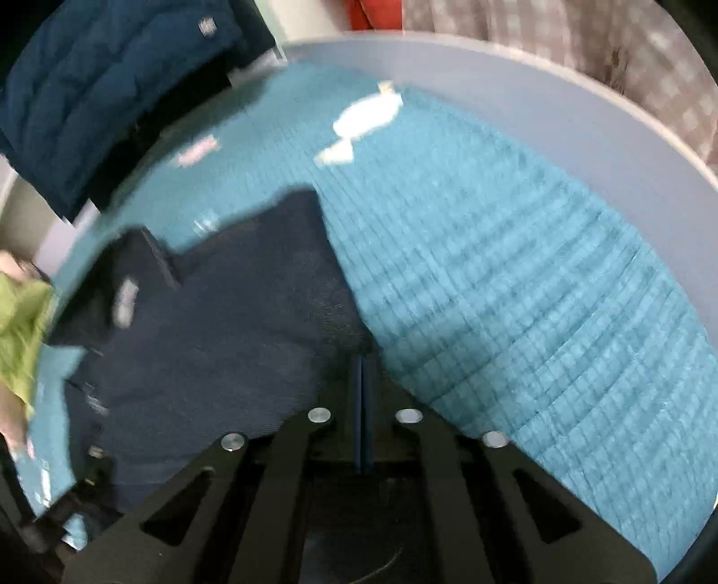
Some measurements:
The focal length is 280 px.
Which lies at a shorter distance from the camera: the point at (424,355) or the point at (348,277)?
The point at (424,355)
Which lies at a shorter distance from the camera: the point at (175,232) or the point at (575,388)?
The point at (575,388)
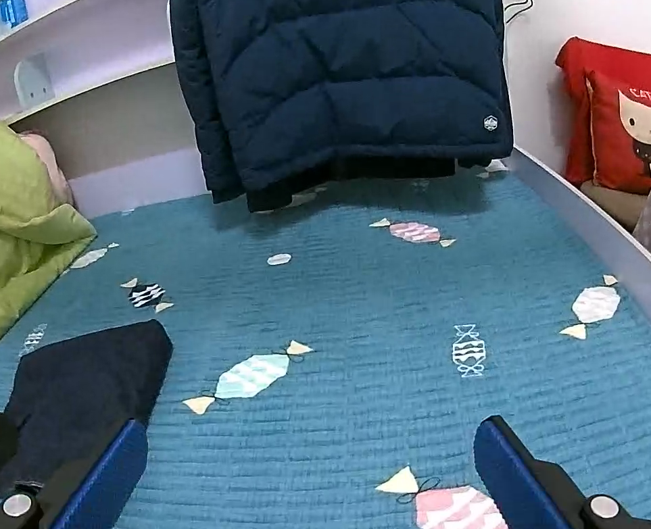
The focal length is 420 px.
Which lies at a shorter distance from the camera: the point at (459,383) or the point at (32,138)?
The point at (459,383)
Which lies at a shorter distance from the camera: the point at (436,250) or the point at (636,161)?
The point at (436,250)
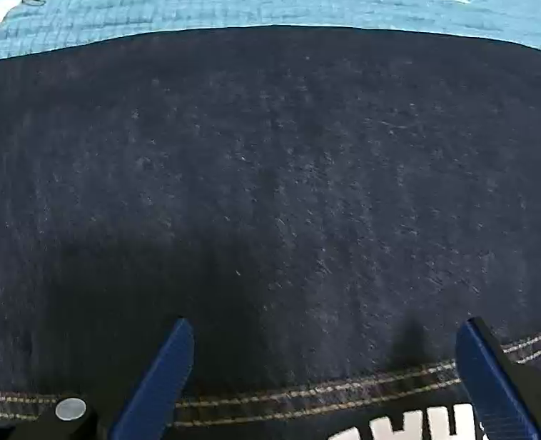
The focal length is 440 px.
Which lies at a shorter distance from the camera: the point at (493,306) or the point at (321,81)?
The point at (493,306)
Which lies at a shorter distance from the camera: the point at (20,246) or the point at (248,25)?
The point at (20,246)
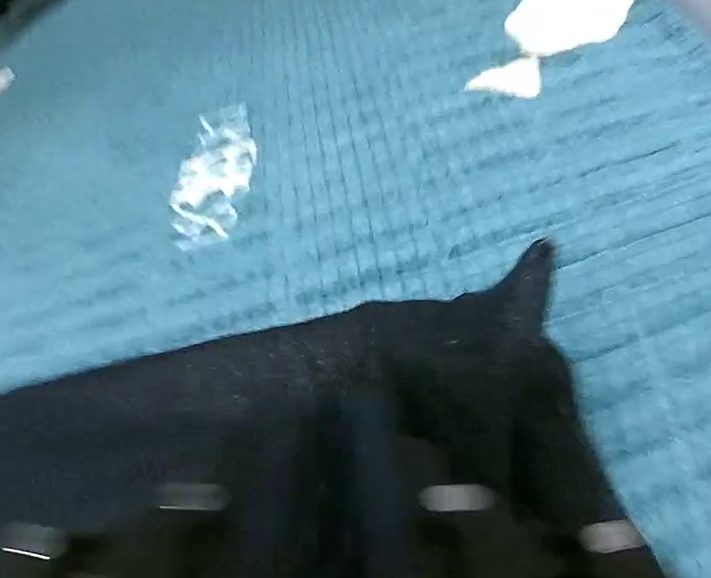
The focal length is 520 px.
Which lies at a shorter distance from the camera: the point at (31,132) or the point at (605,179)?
The point at (605,179)
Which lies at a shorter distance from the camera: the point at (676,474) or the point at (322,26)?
The point at (676,474)
